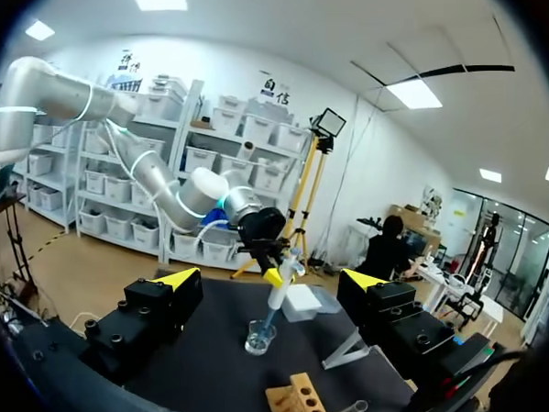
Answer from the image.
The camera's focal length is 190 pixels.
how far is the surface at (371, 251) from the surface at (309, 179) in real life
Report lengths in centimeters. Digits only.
126
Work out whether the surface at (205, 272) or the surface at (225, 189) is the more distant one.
surface at (205, 272)
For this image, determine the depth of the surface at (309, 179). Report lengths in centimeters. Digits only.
243
